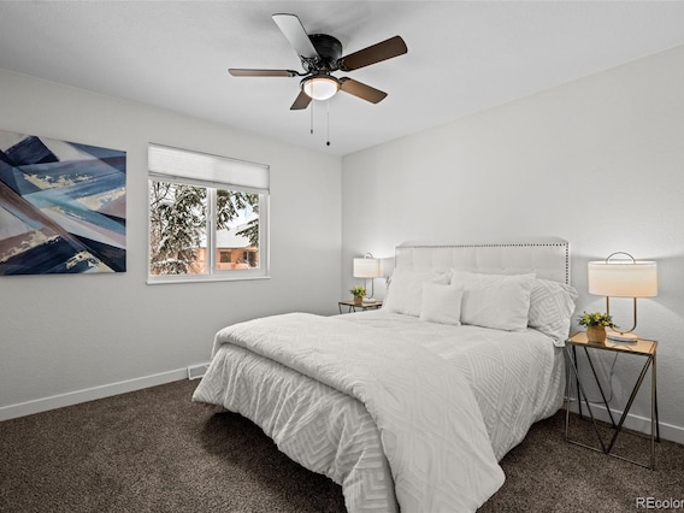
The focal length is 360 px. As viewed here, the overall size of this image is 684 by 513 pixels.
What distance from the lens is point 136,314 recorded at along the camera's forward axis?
10.5 feet

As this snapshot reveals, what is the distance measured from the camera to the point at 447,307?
2.94m

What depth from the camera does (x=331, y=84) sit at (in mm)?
2255

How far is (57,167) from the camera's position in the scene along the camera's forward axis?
273 centimetres

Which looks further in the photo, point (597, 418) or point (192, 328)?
point (192, 328)

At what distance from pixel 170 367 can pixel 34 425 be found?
1.07m

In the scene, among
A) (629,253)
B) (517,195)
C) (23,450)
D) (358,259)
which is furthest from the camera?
(358,259)

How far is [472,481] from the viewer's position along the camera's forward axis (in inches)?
58.9

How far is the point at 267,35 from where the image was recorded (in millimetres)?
2253

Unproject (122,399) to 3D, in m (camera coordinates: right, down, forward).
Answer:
(-1.84, 1.19, 2.95)

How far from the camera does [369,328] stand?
2499 mm

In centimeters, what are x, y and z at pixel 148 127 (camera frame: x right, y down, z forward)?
(-178, -119, 326)

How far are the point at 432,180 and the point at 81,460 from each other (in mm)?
3693

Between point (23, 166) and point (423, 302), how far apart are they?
10.8 ft

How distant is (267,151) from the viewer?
4.16m

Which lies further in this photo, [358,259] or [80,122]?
[358,259]

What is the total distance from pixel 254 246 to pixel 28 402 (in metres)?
2.37

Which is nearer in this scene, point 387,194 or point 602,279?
point 602,279

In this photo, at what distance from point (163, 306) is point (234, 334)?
1.30 meters

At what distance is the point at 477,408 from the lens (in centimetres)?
174

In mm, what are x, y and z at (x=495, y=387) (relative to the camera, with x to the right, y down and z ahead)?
(828, 707, 1988)

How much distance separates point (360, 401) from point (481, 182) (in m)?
2.64

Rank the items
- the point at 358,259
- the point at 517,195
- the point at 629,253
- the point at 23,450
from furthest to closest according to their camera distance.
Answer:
the point at 358,259 → the point at 517,195 → the point at 629,253 → the point at 23,450
